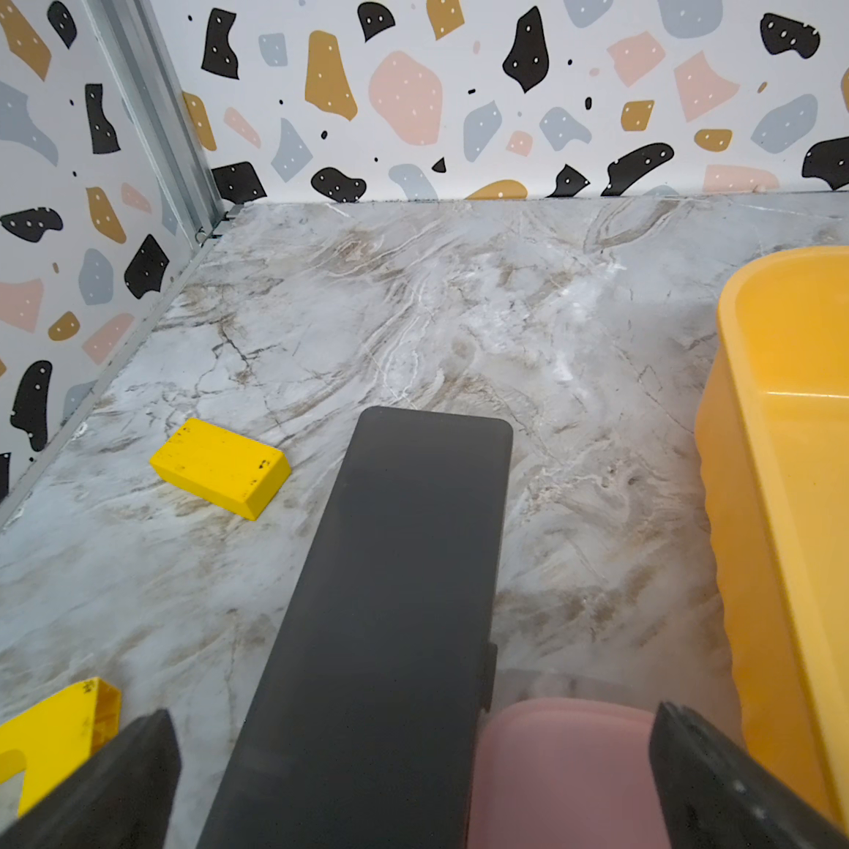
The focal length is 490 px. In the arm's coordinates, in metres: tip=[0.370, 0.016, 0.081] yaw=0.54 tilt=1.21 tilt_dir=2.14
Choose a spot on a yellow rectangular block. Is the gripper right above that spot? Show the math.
Yellow rectangular block: at (219, 465)
Spot straight below the gripper: (430, 790)
Offset right in the picture ≈ -0.094 m
Offset up in the picture ≈ 0.123 m
Picture right, in the arm's axes = (cos(yaw), sin(yaw)) = (cos(0.54), sin(0.54)) = (0.858, 0.514)
Picture up, in the arm's axes = (-sin(yaw), cos(yaw)) = (-0.514, 0.858)
Move = offset right · picture right + offset up · picture up = -0.094 · (0.858, 0.514) + 0.123 · (-0.514, 0.858) = (-0.144, 0.057) m
Target = tip + move = (0.370, 0.016) + (-0.144, 0.057) = (0.226, 0.073) m
Length of the move = √((-0.144)² + 0.057²) = 0.155 m
Lined up (within 0.02 m)? 0.155 ≥ 0.02, so no
